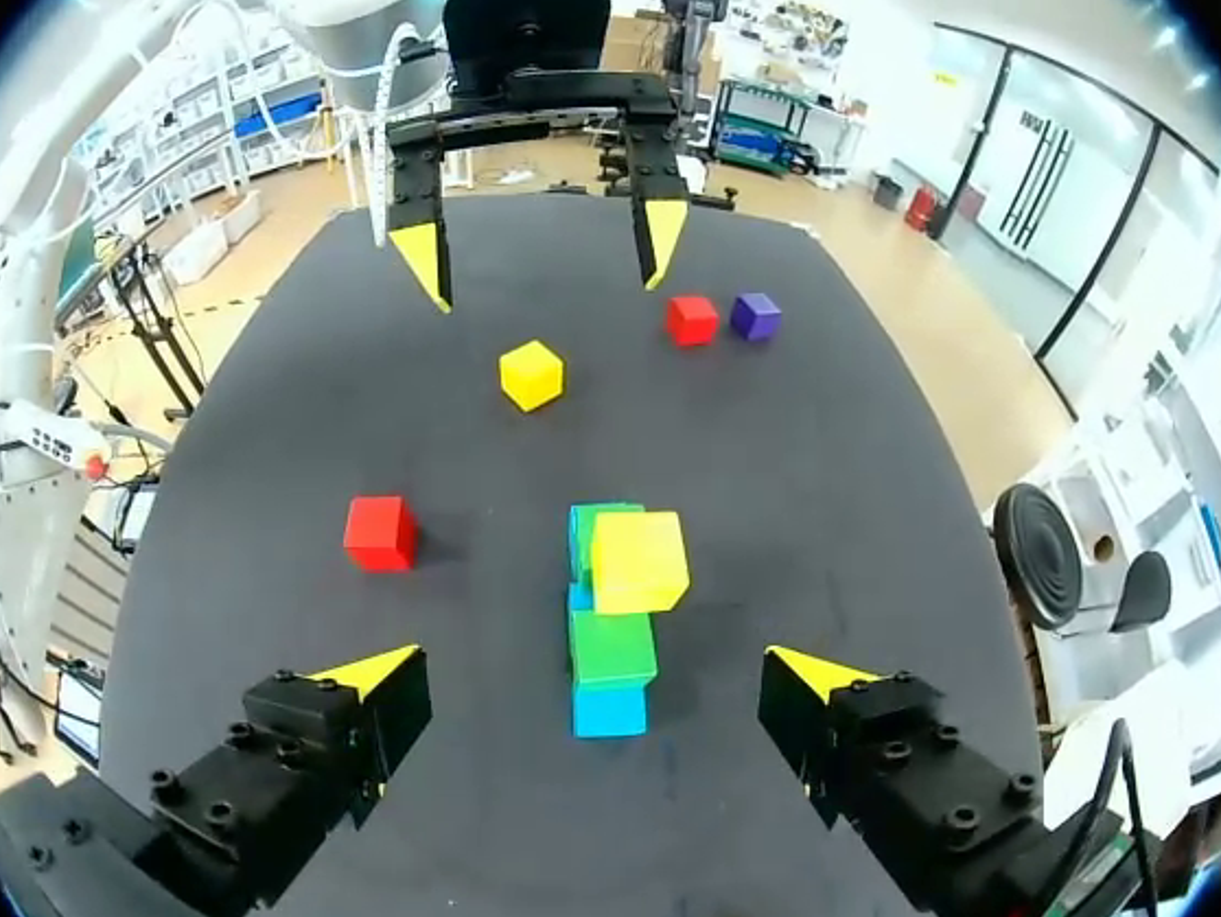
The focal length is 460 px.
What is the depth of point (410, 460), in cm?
27.6
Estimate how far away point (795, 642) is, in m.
0.24
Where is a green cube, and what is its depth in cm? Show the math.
Location: (613, 648)
Edges: (572, 649), (653, 649)
Apparent size = 653 − 572 = 81 px
True size ≈ 3.1 cm
Depth = focal length × true size / apparent size = 460 × 3.1 / 81 = 17.6 cm
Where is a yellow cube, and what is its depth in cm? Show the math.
Location: (532, 370)
Edges: (518, 349), (547, 401)
Apparent size = √((547 − 518)² + (401 − 349)²) = 60 px
True size ≈ 4.0 cm
Depth = focal length × true size / apparent size = 460 × 4.0 / 60 = 30.7 cm
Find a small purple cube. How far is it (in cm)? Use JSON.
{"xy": [756, 320], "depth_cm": 35.9}
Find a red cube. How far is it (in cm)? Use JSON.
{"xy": [381, 530], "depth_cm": 21.6}
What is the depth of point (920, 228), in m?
3.07
